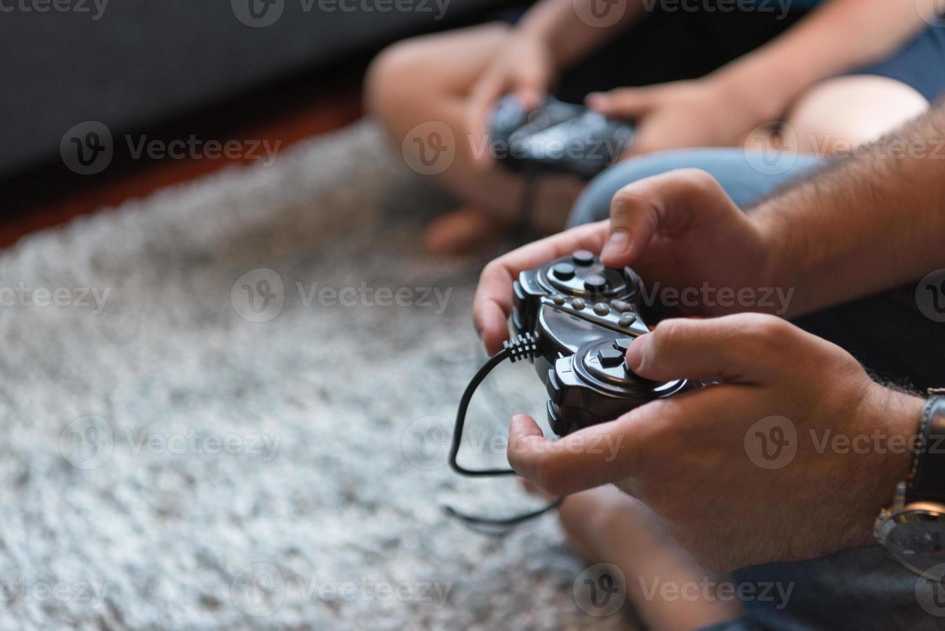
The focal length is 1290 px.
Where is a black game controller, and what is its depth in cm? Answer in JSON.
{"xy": [586, 339], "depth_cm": 72.3}
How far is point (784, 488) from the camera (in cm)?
69.8
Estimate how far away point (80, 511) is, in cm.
100.1
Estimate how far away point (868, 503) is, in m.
0.707
